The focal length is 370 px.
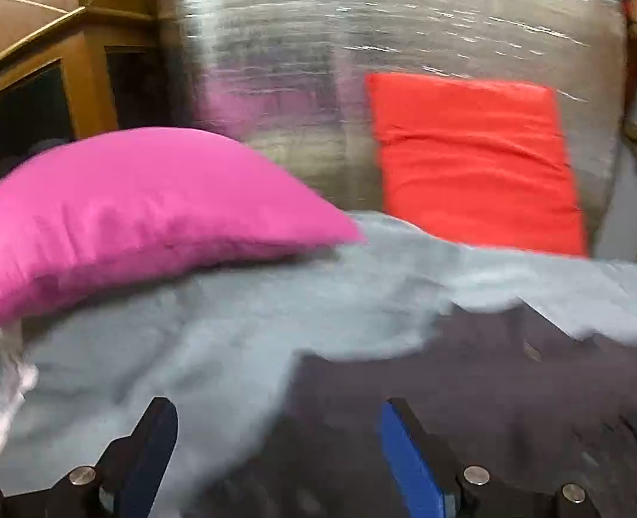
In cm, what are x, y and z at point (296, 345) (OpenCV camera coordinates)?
(-2.0, 7.9, 32.4)

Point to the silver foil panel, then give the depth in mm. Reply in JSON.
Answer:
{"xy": [396, 8], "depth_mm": 570}

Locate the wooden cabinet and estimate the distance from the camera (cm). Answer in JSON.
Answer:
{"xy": [41, 50], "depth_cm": 41.3}

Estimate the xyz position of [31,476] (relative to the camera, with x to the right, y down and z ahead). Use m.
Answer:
(-0.257, 0.190, 0.206)

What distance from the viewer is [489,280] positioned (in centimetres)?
43.2

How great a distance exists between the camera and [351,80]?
25.93 inches

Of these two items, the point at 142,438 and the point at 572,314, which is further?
the point at 572,314

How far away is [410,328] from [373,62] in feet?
1.755

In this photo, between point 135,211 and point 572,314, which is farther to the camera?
point 572,314

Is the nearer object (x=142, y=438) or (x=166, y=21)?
(x=142, y=438)

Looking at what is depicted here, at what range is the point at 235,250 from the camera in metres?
0.290

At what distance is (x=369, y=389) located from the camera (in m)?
0.266

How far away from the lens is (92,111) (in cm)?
49.1

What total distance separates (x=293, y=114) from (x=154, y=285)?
51.0cm

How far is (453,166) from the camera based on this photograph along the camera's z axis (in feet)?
1.865

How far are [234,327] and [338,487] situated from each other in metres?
0.179

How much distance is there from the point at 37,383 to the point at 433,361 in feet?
1.396

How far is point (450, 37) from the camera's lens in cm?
58.9

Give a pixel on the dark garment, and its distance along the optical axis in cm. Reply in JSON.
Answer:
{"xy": [485, 405], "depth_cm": 24.4}

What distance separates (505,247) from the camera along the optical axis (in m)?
0.521
